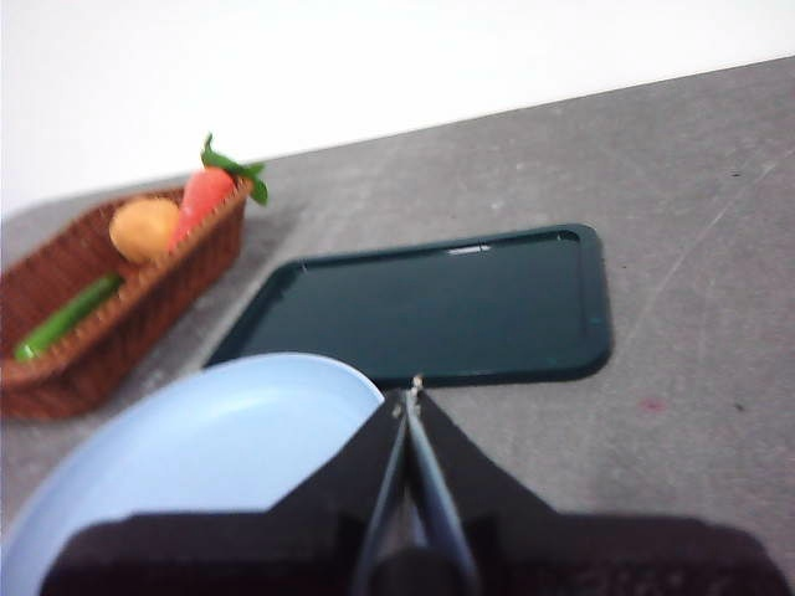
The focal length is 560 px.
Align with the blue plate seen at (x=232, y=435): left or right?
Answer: Left.
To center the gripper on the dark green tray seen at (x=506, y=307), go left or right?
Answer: Right.
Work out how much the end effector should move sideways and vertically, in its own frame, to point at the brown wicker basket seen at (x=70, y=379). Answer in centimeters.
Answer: Left by 21.3 centimeters, down by 10.5 centimeters.
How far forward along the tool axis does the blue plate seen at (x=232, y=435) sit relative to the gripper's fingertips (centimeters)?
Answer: 16.8 centimeters.
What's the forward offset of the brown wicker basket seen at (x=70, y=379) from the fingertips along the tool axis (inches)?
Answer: 8.2 inches.
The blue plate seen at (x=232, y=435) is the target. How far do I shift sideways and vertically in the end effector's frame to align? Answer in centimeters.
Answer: Left by 10.1 centimeters, down by 11.9 centimeters.
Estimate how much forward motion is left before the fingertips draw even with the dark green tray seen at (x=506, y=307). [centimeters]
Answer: 23.3 centimeters.
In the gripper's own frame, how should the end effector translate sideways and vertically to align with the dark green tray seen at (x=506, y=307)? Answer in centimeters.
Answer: Right by 6.4 centimeters, down by 6.7 centimeters.
